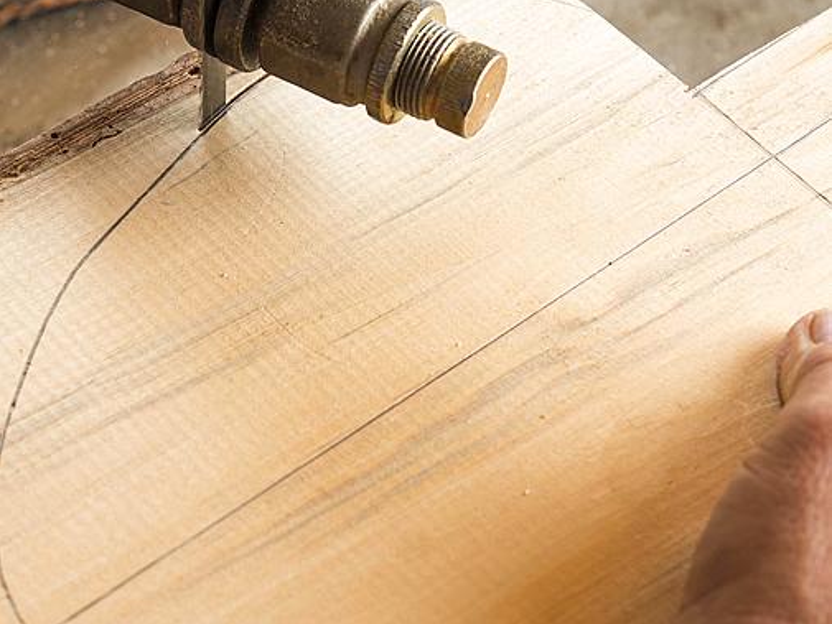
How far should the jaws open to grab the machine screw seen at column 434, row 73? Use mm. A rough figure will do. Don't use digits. Twenty-eight millimetres.
